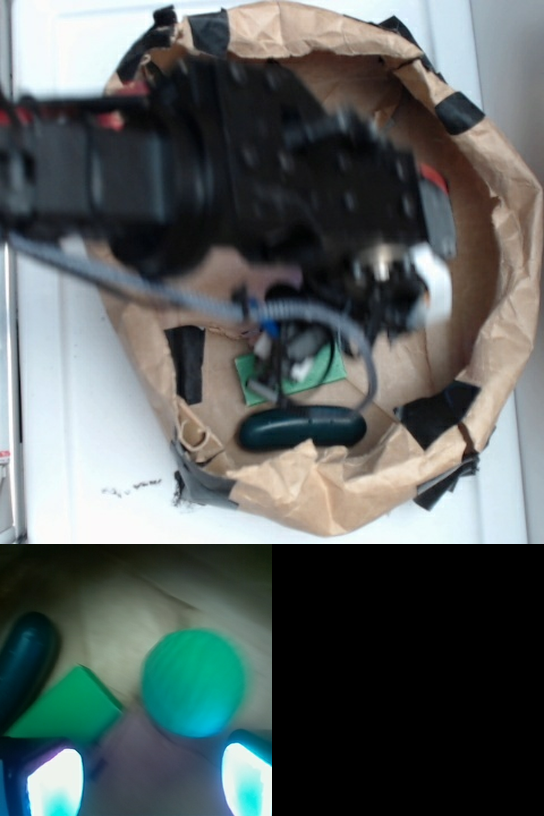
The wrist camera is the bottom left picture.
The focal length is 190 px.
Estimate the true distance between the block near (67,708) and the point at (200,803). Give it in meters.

0.083

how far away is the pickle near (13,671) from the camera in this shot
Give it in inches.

3.5

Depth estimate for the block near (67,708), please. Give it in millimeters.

86

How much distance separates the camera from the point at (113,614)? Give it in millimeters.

104

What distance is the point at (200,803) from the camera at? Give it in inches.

3.6

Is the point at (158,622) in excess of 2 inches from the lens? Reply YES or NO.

YES.

